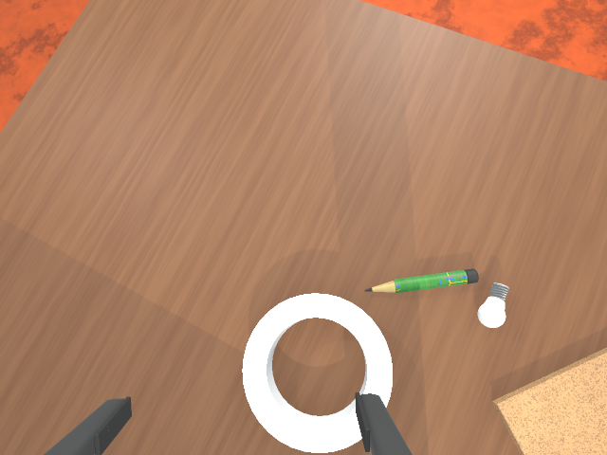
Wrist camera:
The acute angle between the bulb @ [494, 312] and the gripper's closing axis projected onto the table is 66 deg.
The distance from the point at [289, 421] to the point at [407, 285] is 5 inches.
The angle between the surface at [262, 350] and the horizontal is 0 deg.
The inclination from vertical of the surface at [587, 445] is 90 deg.
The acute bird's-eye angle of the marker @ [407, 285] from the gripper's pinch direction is 6 deg.
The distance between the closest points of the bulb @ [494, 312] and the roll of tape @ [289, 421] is 3 inches.
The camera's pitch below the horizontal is 76 deg.
